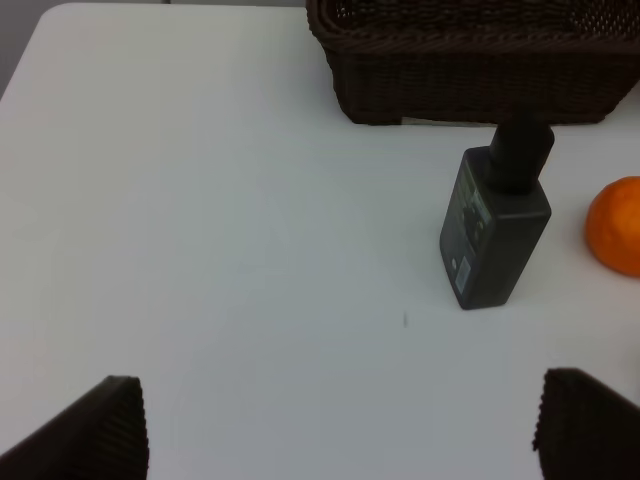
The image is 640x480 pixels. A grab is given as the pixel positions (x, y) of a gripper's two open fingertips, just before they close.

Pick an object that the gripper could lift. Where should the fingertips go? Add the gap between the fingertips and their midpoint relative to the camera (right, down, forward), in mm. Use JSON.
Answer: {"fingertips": [[481, 120], [552, 214]], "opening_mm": 85, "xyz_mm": [118, -43, 368]}

